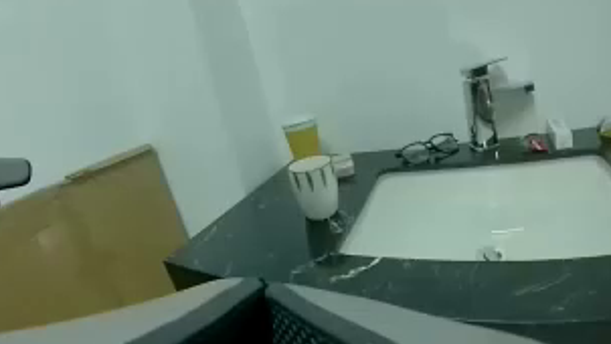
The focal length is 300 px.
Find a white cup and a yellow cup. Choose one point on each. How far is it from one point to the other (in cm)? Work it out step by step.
White cup: at (310, 177), depth ≈ 46.4 cm
Yellow cup: at (302, 130), depth ≈ 68.7 cm
Gap across the image ≈ 7.4 cm
Depth gap = 68.7 − 46.4 = 22.3 cm
Distance = √(gap across the image² + depth gap²) = √(7.4² + 22.3²) = 23.5 cm
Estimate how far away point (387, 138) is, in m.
0.723
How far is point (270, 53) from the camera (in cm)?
83.4
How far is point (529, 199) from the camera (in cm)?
37.6
